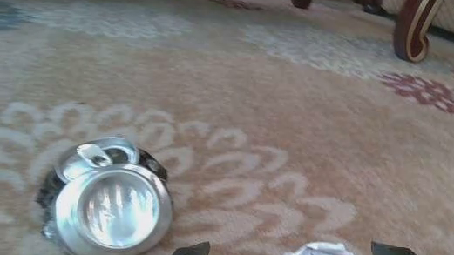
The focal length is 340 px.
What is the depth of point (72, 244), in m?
0.19
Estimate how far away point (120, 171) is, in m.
0.21
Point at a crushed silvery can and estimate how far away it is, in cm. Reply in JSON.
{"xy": [105, 202], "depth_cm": 20.1}
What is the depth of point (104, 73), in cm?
45.5
